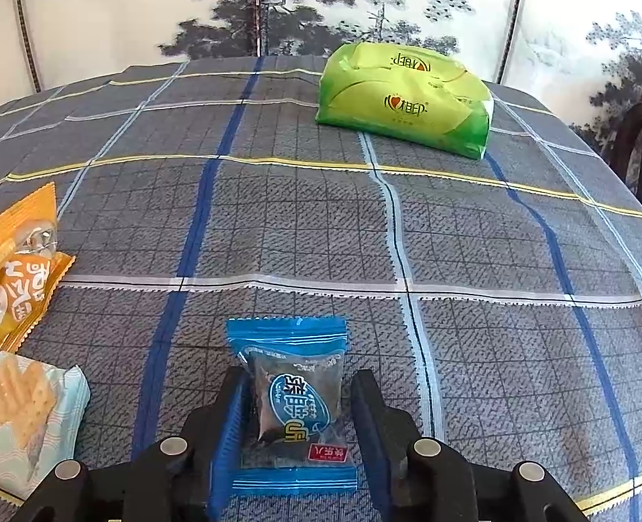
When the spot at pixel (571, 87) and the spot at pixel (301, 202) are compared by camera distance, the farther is the spot at pixel (571, 87).
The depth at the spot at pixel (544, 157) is 0.291 m.
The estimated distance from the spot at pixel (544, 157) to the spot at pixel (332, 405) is 0.319 m.
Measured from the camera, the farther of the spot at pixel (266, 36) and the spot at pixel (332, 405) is the spot at pixel (266, 36).
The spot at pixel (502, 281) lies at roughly 0.171 m from the camera.
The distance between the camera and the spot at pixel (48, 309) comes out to 0.137 m.
